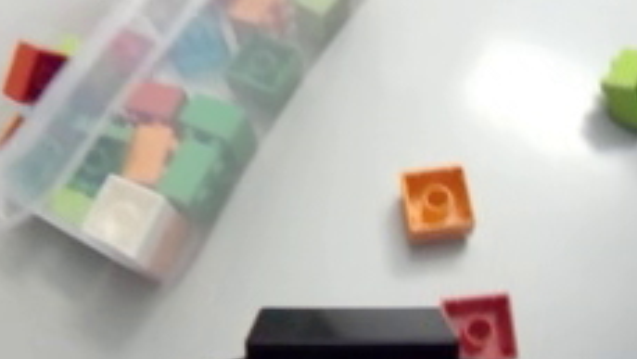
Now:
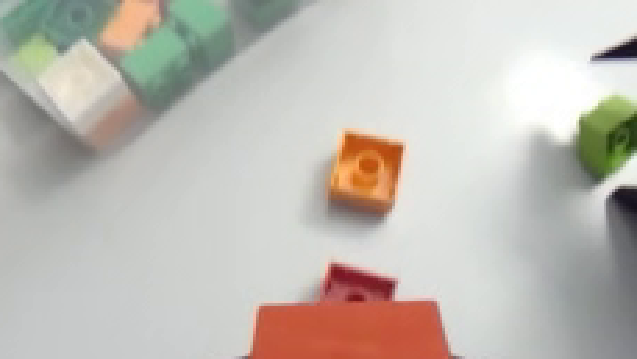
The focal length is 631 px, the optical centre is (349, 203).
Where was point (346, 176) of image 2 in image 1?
[418, 216]
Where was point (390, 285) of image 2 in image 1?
[503, 301]
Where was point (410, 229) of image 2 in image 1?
[495, 243]
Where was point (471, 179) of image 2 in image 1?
[529, 176]
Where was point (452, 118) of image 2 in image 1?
[488, 126]
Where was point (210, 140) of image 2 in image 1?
[270, 230]
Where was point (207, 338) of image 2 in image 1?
out of view
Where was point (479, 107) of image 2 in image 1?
[508, 106]
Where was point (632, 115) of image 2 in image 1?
out of view
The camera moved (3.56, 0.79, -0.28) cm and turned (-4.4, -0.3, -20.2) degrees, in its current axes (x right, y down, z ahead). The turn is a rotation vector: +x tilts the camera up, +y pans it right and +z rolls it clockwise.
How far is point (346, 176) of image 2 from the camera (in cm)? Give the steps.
Match in image 1: (418, 216)
Lens distortion: small
Without the rotation = (418, 216) rotated by (4.4, 0.3, 20.2) degrees = (421, 192)
Parallax in x = 421 - 346 = 75 px
Pixels from centre = 421 - 349 = 72 px
Depth = (focal length · move right - pixels from centre · move ahead) / parallax = (631 · 3.56 - 72 · (-0.28)) / 75 = (2246.36 - (-20.16)) / 75 = 2266.52 / 75 = 30.2 cm
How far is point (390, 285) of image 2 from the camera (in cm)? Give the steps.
Match in image 1: (503, 301)
Lens distortion: small
Without the rotation = (503, 301) rotated by (4.4, 0.3, 20.2) degrees = (470, 300)
Parallax in x = 470 - 390 = 80 px
Pixels from centre = 470 - 349 = 121 px
Depth = (focal length · move right - pixels from centre · move ahead) / parallax = (631 · 3.56 - 121 · (-0.28)) / 80 = (2246.36 - (-33.88)) / 80 = 2280.24 / 80 = 28.5 cm
